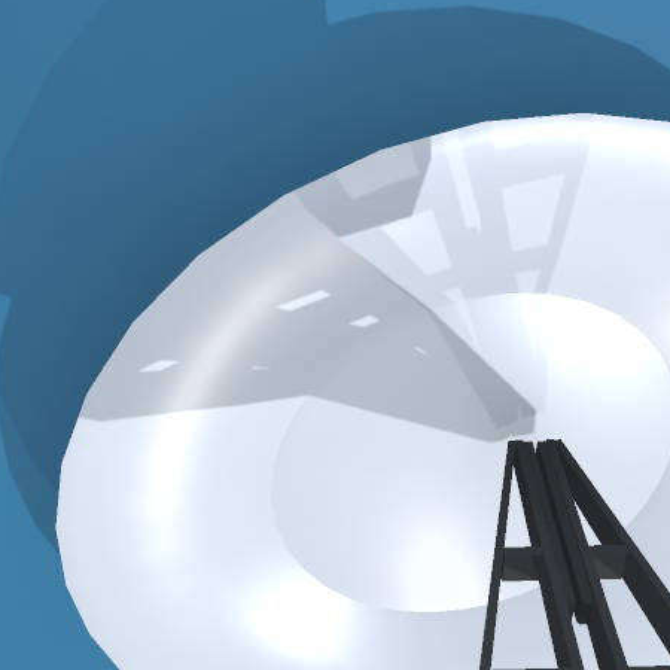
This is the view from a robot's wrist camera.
Relative to my fingertips, how far to the side is the plate at (445, 341)?
=> That's 1.9 cm left.
Is the spot at pixel (646, 323) found on the right side of the jaws from the camera's view? Return a boolean.
=> true
Distance from the jaw tips to the spot at pixel (646, 323) along the approach axis?
=> Something like 0.9 cm.
